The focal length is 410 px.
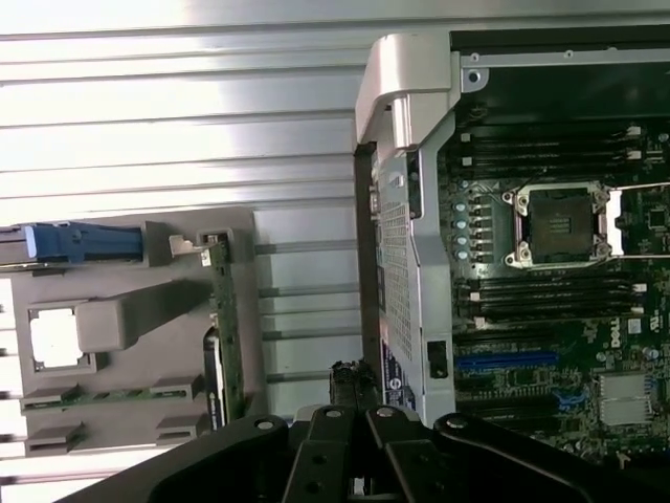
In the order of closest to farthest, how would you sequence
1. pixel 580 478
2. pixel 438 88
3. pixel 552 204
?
pixel 580 478
pixel 438 88
pixel 552 204

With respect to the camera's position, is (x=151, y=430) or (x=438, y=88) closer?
(x=438, y=88)

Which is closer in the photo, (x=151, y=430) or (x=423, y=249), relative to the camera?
(x=423, y=249)

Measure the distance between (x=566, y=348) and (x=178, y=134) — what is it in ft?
1.316

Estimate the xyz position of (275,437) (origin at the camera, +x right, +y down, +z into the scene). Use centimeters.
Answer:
(-1.4, 4.4, 9.9)

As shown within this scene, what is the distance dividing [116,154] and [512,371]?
1.338 feet

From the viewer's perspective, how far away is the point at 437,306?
0.213 meters

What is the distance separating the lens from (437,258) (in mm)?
215

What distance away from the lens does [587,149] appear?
36.1cm

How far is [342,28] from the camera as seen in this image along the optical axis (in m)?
0.371

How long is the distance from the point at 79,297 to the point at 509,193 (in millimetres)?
394

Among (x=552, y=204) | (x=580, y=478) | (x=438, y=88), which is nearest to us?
(x=580, y=478)

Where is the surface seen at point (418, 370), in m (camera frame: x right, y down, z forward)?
(0.046, 0.062, 0.223)

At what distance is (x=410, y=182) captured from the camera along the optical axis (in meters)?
0.228

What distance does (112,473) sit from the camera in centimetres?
38.1

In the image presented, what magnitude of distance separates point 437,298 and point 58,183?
0.354 m

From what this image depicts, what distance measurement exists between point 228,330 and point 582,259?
31.2 cm

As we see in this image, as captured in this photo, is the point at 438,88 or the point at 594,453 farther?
the point at 594,453

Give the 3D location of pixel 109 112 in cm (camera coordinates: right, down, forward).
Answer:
(-20.3, -13.0, 36.9)

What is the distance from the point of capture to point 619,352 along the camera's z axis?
1.219 ft

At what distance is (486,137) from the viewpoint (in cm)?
35.7

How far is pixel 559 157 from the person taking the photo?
1.186ft

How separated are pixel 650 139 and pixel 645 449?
0.282 meters
